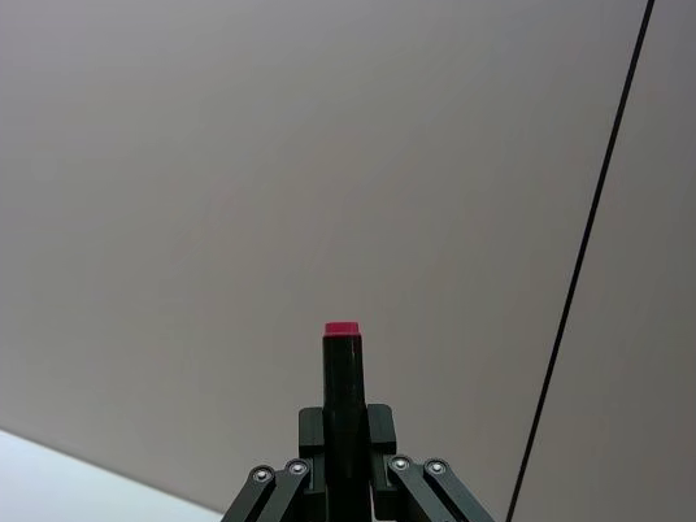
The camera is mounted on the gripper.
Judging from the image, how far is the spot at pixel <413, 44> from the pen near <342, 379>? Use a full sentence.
The estimated distance from the pen near <342, 379> to the spot at pixel <413, 44> is 29.8 cm.
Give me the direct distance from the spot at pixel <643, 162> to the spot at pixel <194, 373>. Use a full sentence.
A string stretched from the spot at pixel <643, 162> to the spot at pixel <194, 373> would measure 38.4 cm.
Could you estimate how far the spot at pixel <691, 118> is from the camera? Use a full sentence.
Relative to the camera, the spot at pixel <691, 118> sits at a depth of 32.6 cm.
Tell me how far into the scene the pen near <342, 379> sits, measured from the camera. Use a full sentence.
The distance from the camera to the pen near <342, 379> is 15.0 cm.
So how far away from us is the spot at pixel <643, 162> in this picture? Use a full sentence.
In this image, the depth of the spot at pixel <643, 162> is roughly 33.7 cm.
